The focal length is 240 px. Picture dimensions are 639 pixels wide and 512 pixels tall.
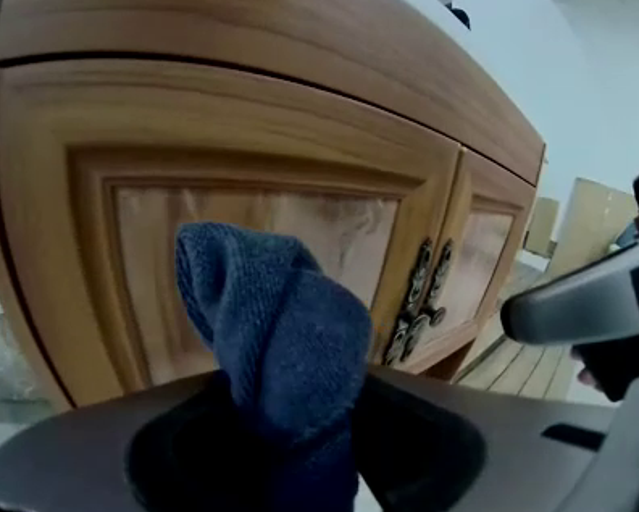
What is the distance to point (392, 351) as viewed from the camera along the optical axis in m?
0.23

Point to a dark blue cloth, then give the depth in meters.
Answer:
(273, 351), 0.062 meters

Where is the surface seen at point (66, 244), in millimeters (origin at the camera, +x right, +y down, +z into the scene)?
(-104, -4, 70)

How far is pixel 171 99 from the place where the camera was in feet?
0.24

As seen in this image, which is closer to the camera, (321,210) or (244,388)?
(244,388)

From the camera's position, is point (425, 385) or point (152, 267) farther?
point (152, 267)

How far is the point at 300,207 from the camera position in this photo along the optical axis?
13.0 centimetres

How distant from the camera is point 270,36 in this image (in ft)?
0.26

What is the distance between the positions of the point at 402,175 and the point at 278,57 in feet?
0.33

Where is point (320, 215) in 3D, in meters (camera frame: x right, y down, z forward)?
(0.001, -0.023, 0.139)

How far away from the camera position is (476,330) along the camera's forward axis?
0.40m

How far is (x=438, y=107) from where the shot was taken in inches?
5.67

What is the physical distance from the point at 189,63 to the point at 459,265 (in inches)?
11.62

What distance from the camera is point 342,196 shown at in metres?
0.14

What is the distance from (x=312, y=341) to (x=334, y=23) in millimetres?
137

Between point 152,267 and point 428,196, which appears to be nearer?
point 152,267

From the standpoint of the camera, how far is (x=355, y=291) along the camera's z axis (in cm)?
18.3

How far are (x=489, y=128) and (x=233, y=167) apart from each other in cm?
22.9
